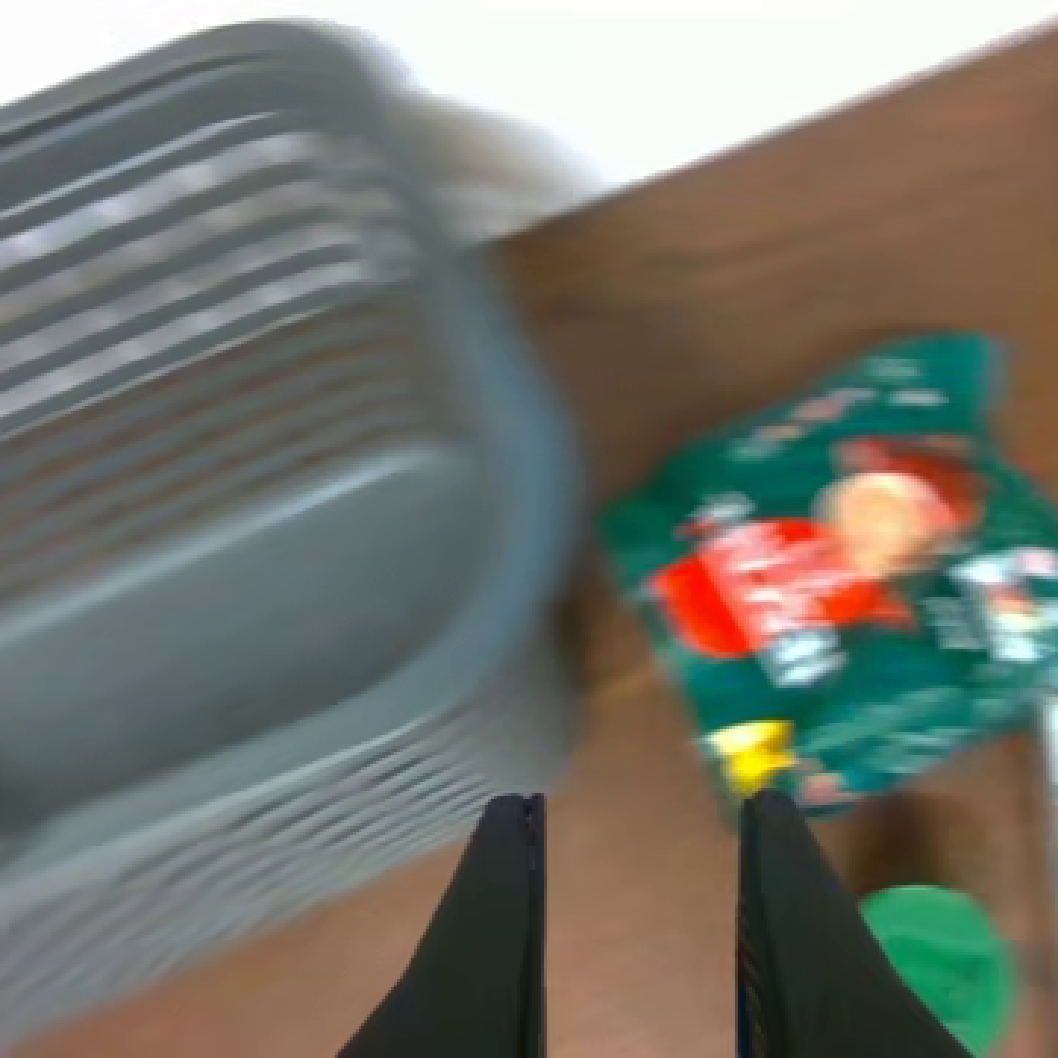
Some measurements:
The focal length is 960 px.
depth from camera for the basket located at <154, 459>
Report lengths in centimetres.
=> approx. 53.5 centimetres
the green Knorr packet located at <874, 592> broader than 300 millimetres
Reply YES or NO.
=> NO
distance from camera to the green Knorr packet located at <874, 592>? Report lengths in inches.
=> approx. 17.7 inches
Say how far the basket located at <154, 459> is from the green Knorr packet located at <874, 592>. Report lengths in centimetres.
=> approx. 40.1 centimetres
